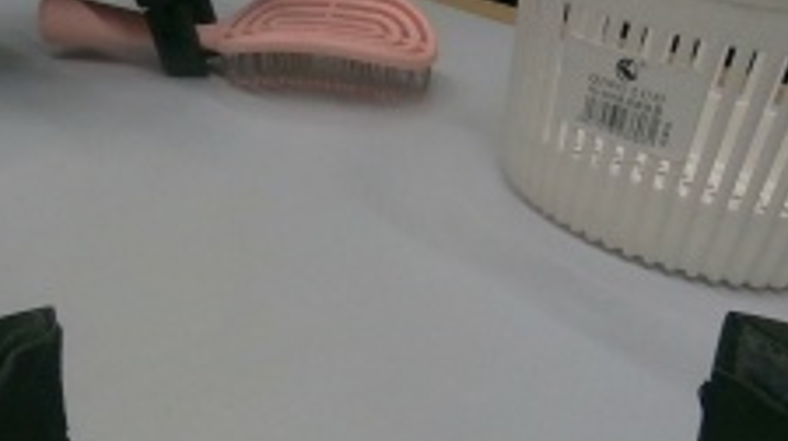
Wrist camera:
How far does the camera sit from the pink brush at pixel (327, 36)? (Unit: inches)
Around 15.2 in
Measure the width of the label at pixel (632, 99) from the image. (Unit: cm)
Around 2.6 cm
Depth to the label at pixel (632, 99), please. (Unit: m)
Around 0.246 m
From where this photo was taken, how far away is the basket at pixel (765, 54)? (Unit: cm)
Around 21.6 cm
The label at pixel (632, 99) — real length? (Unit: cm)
Around 4.8 cm
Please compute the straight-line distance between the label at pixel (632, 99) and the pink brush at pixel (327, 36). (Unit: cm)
Around 18.4 cm
